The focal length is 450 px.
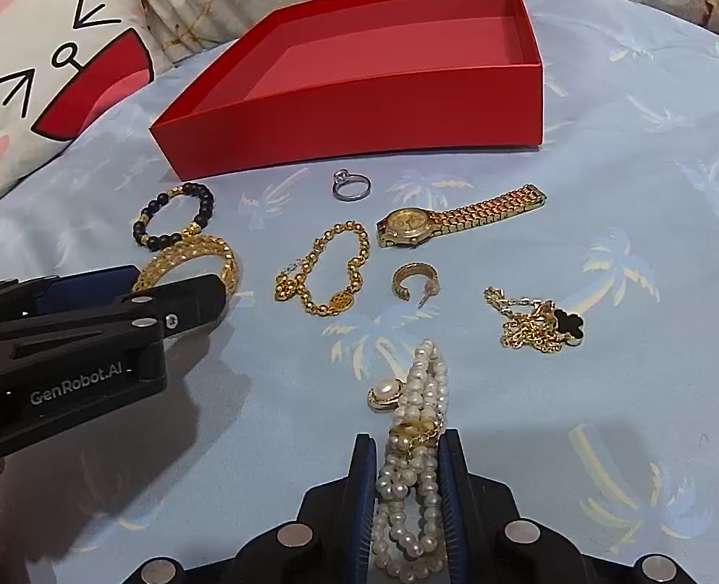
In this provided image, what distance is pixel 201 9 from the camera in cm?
52.8

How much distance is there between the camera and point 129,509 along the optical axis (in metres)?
0.128

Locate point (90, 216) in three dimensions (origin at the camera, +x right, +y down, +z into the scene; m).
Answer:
(-0.211, -0.063, 0.302)

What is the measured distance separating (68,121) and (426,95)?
0.514m

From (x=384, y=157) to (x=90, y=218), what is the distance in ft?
0.748

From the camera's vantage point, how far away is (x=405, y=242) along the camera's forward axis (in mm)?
189

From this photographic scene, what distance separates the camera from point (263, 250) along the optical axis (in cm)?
21.1

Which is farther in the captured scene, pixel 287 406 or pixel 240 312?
pixel 240 312

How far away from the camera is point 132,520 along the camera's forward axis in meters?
0.125

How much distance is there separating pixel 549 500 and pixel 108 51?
0.667m

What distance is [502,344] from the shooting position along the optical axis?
146mm

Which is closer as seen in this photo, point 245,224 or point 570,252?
point 570,252

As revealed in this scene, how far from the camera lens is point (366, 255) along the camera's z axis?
0.193m

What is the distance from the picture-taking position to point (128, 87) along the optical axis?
1.653 ft

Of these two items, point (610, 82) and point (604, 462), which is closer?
point (604, 462)

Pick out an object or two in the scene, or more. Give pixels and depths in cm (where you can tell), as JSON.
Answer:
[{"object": "black clover pendant", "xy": [567, 323], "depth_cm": 14.4}, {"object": "pearl bracelet", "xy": [412, 474]}]

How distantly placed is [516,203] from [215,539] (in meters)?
0.183

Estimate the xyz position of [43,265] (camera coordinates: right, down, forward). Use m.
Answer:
(-0.233, -0.026, 0.270)
